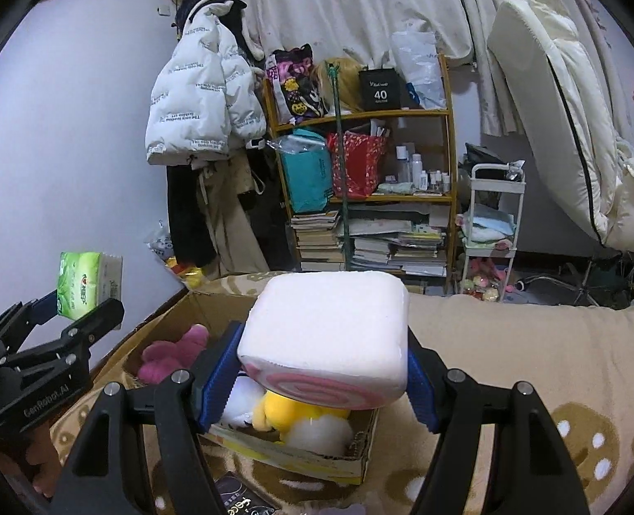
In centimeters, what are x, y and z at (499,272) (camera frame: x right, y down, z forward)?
(87.5, 7.1, 99.2)

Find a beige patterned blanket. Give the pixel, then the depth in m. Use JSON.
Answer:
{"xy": [505, 356], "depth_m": 0.254}

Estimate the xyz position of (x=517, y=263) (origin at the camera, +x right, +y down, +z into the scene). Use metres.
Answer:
(1.054, 0.032, 1.036)

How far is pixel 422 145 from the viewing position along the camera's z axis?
3.198 ft

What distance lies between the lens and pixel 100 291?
121 millimetres

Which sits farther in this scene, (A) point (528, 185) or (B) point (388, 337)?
(A) point (528, 185)

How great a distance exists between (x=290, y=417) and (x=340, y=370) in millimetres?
157

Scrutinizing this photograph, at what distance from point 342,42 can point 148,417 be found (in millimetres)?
1275

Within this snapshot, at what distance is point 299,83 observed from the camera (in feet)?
2.626

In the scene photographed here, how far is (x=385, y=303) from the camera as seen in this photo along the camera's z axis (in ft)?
0.311

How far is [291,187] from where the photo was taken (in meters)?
0.978

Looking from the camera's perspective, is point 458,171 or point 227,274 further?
point 227,274

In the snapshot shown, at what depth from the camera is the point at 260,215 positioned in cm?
114.6

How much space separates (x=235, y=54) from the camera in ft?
2.361

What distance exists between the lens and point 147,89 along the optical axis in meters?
0.857

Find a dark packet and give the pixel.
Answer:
(241, 504)

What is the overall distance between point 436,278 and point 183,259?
43.10 inches

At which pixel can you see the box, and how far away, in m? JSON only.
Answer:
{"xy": [302, 459], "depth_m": 0.131}

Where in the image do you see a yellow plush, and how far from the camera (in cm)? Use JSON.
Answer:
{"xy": [295, 410], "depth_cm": 19.6}

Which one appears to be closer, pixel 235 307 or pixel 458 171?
pixel 235 307

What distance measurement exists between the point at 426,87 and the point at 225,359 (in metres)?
0.963
